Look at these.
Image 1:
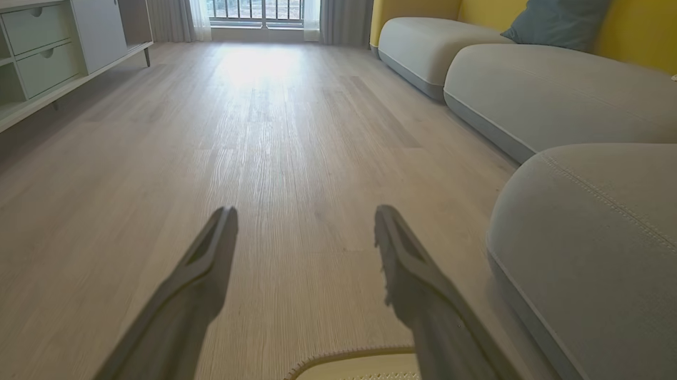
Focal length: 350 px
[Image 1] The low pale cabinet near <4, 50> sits 3.3 feet from the camera.
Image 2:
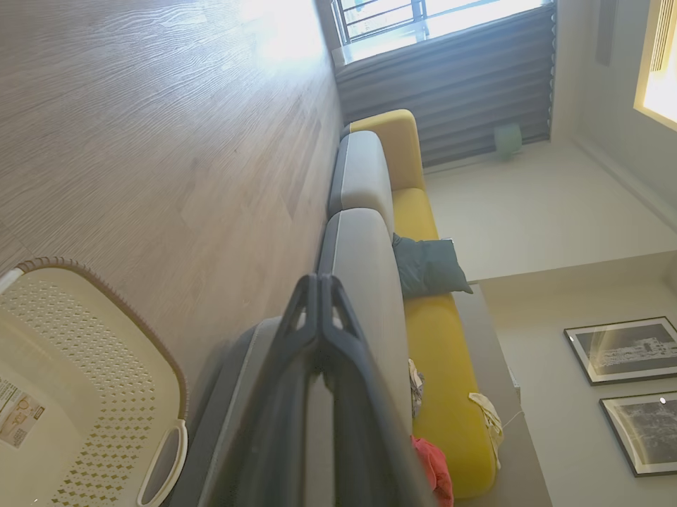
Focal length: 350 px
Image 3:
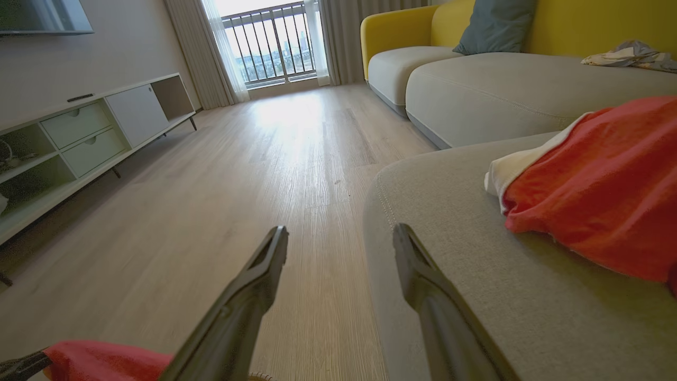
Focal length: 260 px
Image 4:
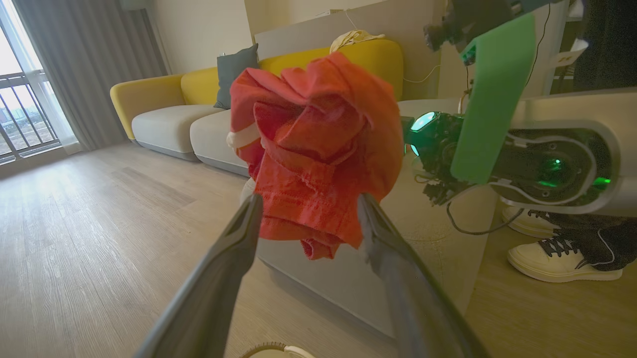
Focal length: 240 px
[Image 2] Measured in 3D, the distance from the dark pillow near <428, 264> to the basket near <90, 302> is 6.1 feet.
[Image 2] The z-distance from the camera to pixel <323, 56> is 9.5 feet.
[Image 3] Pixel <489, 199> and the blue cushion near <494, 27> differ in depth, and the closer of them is pixel <489, 199>.
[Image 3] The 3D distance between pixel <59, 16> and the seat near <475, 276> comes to 8.2 feet.
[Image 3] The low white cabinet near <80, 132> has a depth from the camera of 4.2 feet.
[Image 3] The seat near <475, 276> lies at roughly 0.8 feet from the camera.
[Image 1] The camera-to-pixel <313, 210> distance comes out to 3.3 feet.
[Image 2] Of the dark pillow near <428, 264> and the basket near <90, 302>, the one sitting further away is the dark pillow.
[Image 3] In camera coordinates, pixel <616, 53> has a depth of 2.4 feet.
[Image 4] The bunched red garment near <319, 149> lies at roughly 0.5 feet from the camera.
